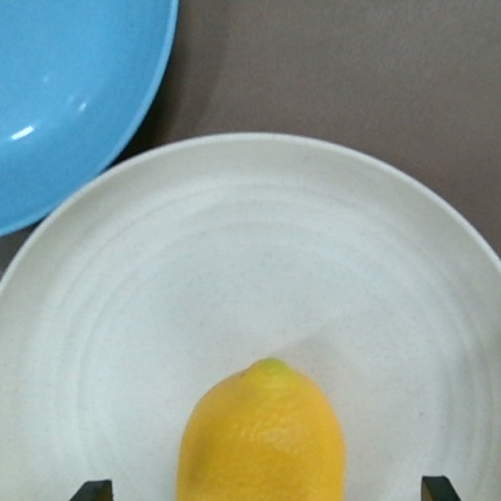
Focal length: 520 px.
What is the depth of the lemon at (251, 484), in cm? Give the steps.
Physical size ≈ 6.1 cm
Edges: (177, 484), (344, 484)
Apparent size = 344 − 177 = 167 px
Depth = focal length × physical size ÷ apparent size = 520 × 6.1 ÷ 167 = 19.0 cm
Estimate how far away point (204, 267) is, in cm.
20.9
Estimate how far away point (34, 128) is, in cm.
20.6
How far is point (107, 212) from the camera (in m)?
0.193
